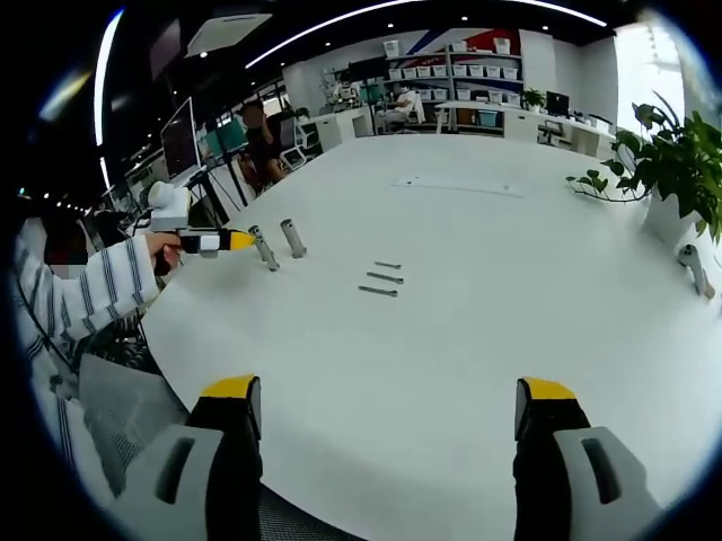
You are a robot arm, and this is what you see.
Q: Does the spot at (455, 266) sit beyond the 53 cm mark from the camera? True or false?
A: False.
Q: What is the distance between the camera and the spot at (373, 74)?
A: That's 273.8 cm.
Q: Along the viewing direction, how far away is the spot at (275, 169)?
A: About 198.4 cm from the camera.
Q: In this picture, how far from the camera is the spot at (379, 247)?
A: 36.0 cm, roughly.
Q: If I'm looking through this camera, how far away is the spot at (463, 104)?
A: About 227.7 cm.
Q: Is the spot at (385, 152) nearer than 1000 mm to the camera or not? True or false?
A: True.
